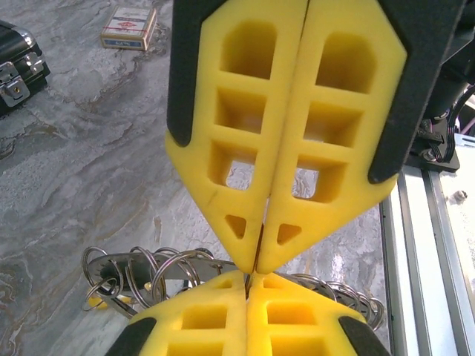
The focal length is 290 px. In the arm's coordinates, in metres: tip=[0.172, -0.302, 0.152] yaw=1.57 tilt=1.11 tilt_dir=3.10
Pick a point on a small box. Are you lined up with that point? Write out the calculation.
Small box: at (130, 28)
Spot straight below the gripper: (245, 287)
Gap right in the picture: about -0.149 m
Gap up in the picture: about 0.374 m
Picture right, in the arm's axes = (cos(yaw), sin(yaw)) = (cos(1.57), sin(1.57)) = (0.001, 1.000)
Picture up, in the arm's axes = (-sin(yaw), cos(yaw)) = (-1.000, 0.001)
Move = gap right * picture right + gap up * picture up = -0.149 * (0.001, 1.000) + 0.374 * (-1.000, 0.001) = (-0.374, -0.149) m
Target = tip + move = (0.172, -0.302) + (-0.374, -0.149) = (-0.202, -0.451) m
Distance to move = sqrt((-0.374)^2 + (-0.149)^2) = 0.403 m
Lined up (within 0.02 m)? 0.403 >= 0.02, so no
